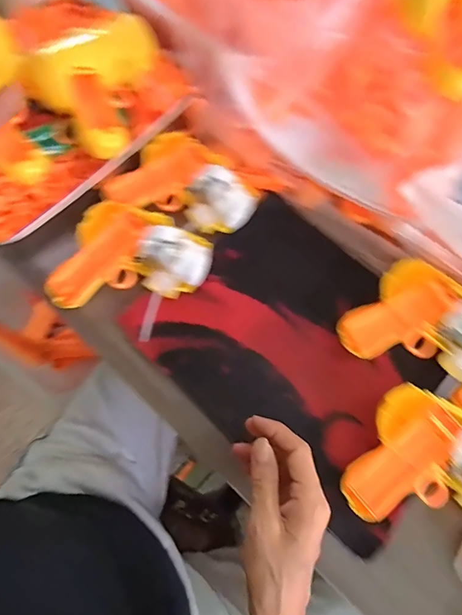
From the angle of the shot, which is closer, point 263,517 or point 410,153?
point 263,517

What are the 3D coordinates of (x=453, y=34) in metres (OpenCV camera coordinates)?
(0.196, -0.240, 0.353)

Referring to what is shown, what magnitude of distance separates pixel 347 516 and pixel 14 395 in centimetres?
98.7

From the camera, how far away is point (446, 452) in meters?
0.341

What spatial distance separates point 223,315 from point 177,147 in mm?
200

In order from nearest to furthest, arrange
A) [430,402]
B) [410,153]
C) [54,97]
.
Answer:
[430,402], [410,153], [54,97]

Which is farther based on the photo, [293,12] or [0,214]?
[0,214]

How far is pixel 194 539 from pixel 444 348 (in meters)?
0.393

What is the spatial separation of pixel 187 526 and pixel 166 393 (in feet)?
0.765

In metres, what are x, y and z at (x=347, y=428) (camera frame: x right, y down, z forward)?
(0.111, 0.117, 0.375)

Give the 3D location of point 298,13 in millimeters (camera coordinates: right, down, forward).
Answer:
(59, -257, 353)

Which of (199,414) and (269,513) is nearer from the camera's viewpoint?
(269,513)

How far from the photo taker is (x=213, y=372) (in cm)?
39.0

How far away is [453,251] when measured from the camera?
1.295 feet

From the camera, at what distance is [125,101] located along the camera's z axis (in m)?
0.433

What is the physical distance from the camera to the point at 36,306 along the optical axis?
0.635 meters

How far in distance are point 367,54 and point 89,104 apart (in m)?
0.270

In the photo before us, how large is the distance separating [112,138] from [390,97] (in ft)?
0.888

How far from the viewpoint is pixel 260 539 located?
264 millimetres

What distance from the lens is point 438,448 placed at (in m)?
0.343

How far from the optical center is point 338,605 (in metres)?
0.417

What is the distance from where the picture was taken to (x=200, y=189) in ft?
1.412

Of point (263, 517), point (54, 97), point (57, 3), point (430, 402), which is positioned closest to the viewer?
point (263, 517)
